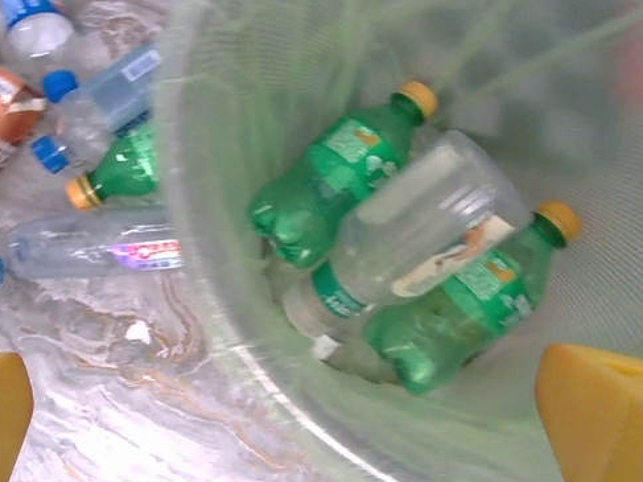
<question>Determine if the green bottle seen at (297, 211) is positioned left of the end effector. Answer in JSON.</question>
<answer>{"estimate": false}</answer>
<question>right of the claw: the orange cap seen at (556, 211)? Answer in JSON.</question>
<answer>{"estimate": true}</answer>
